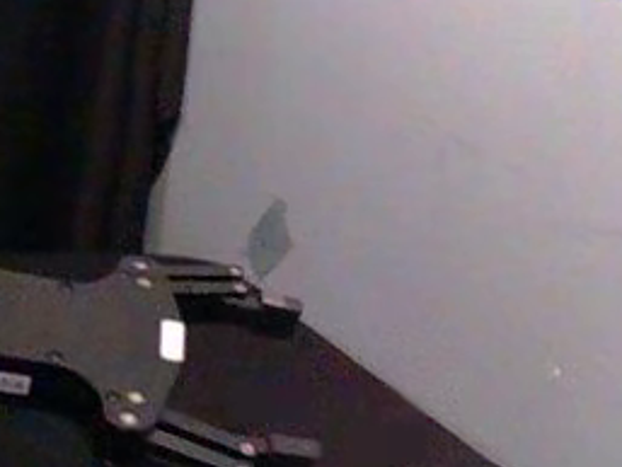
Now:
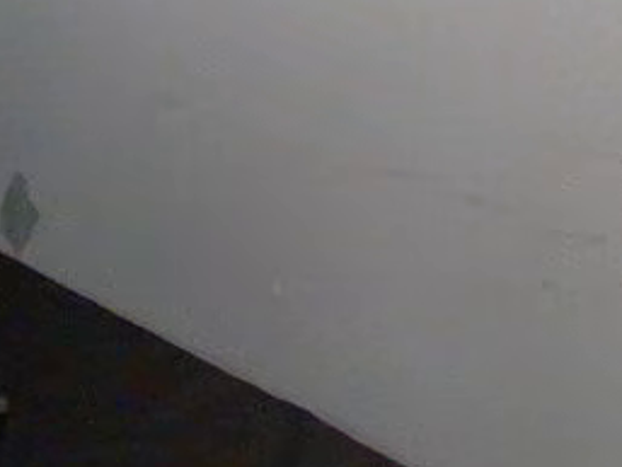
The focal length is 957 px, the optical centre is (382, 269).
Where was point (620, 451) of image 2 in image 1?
out of view
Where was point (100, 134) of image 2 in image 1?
[380, 171]
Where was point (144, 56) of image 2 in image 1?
[449, 98]
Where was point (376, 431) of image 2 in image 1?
out of view
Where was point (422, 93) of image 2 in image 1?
out of view
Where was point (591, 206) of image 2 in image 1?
out of view
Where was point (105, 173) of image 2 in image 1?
[376, 211]
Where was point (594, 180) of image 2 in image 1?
out of view
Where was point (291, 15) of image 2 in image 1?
out of view
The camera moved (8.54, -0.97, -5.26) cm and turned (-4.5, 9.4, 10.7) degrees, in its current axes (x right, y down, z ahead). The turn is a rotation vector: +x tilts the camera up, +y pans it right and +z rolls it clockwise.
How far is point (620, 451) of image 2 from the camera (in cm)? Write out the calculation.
Same point in image 1: out of view, so can't triangulate
Estimated depth ≈ 49.3 cm
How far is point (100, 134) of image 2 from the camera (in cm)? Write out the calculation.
Same point in image 1: (380, 171)
Lens distortion: small
Without the rotation = (380, 171) rotated by (4.5, -9.4, -10.7) degrees = (195, 109)
Disparity in x = 195 − 100 = 95 px
Pixels from centre = 195 − 382 = -187 px
Depth = (focal length × move right − pixels from centre × move ahead) ÷ disparity = (957 × 8.54 − (-187) × (-5.26)) ÷ 95 = (8172.78 − 983.62) ÷ 95 = 7189.16 ÷ 95 = 75.7 cm
